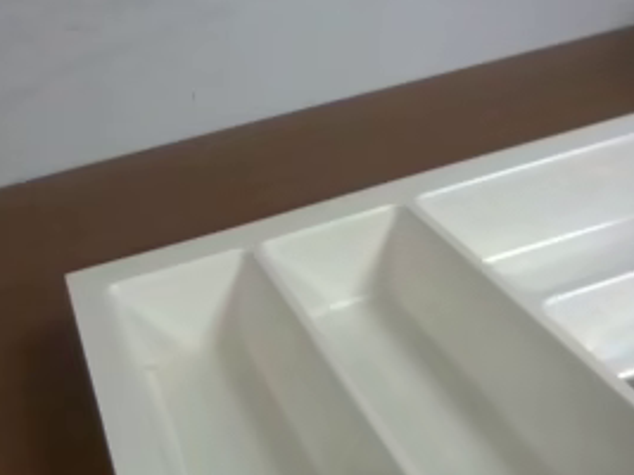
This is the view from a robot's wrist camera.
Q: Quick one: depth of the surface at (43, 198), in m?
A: About 0.553 m from the camera.
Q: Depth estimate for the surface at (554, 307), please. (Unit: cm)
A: Somewhere near 33.8 cm.
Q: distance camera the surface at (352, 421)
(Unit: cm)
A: 28.4 cm from the camera.
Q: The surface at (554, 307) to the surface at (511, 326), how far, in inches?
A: About 0.9 in, straight-line.
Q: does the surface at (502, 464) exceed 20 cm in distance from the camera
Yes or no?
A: Yes
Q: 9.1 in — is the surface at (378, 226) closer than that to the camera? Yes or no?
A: No
